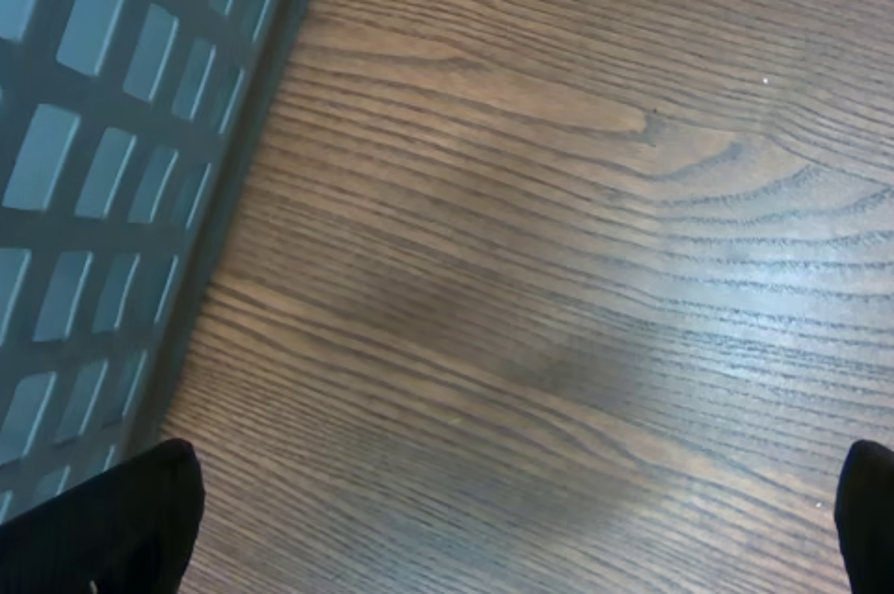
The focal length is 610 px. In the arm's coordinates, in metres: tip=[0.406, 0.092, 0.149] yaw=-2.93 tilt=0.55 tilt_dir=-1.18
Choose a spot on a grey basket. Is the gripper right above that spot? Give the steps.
Grey basket: pixel (105, 36)
Going straight down, the gripper lands at: (547, 373)
Error right in the image ≈ -0.104 m
Error up in the image ≈ 0.093 m
Image right, in the arm's axes = (cos(yaw), sin(yaw)) = (cos(-2.93), sin(-2.93)) = (-0.978, -0.210)
Image up, in the arm's axes = (-sin(yaw), cos(yaw)) = (0.210, -0.978)
Move = error right × image right + error up × image up = -0.104 × (-0.978, -0.210) + 0.093 × (0.210, -0.978) = (0.121, -0.069) m
Goal = tip + move = (0.406, 0.092) + (0.121, -0.069) = (0.527, 0.023) m
Length of the move = √(0.121² + (-0.069)²) = 0.139 m
Lined up (within 0.02 m)? 0.139 ≥ 0.02, so no
